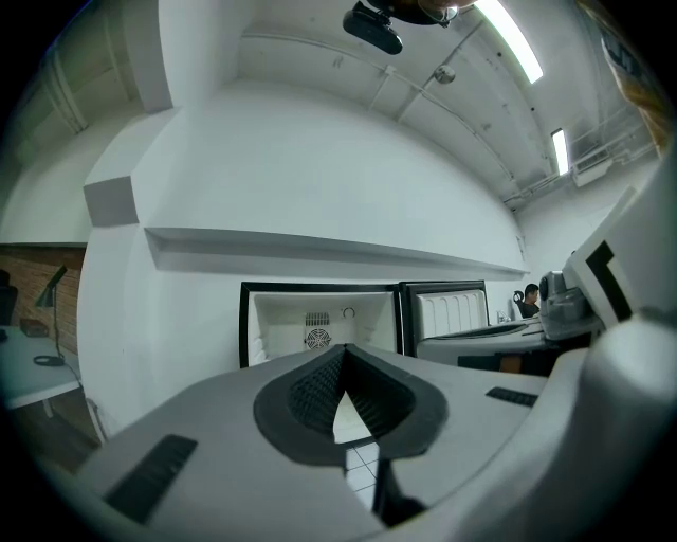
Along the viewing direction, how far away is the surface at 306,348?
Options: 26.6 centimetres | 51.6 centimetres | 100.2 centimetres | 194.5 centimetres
51.6 centimetres

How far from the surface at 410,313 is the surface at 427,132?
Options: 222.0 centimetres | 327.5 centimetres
222.0 centimetres

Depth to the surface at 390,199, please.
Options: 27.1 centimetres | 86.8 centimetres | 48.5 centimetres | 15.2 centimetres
86.8 centimetres

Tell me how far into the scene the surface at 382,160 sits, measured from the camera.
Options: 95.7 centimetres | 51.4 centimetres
95.7 centimetres

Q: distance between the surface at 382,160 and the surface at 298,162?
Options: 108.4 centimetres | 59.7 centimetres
59.7 centimetres

